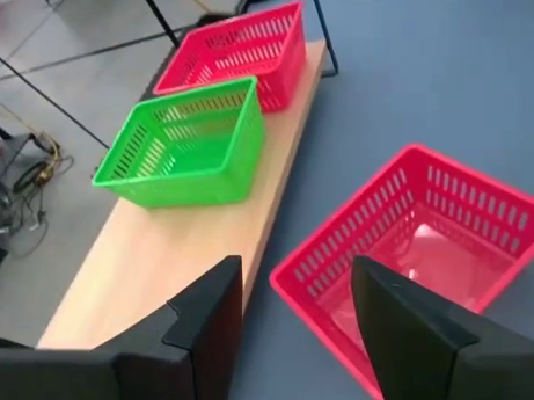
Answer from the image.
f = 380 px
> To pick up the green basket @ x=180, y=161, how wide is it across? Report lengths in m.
The green basket @ x=180, y=161: about 0.158m.
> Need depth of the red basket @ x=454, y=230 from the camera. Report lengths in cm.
Roughly 29.3cm from the viewpoint.
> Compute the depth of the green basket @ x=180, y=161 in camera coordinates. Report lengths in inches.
It's roughly 16.5in from the lens.
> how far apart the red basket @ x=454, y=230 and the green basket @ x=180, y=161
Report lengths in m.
That's roughly 0.282m.
